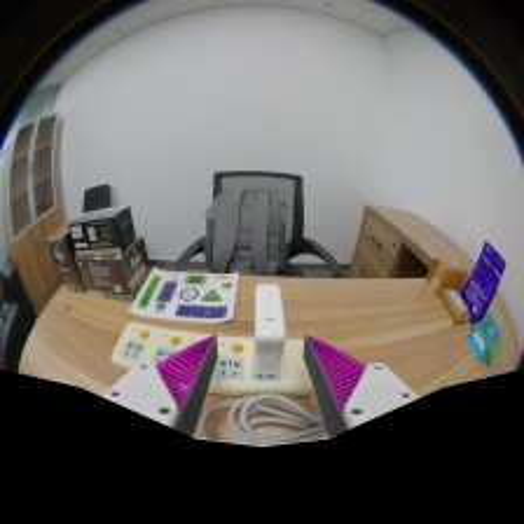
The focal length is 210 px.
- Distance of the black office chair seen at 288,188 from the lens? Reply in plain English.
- About 88.4 centimetres from the camera.
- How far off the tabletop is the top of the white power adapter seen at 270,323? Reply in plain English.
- It reaches 11.4 centimetres.
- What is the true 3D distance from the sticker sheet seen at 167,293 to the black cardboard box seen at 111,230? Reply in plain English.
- ~16.3 centimetres
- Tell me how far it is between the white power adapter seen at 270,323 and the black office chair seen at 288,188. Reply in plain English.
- Just about 81.6 centimetres.
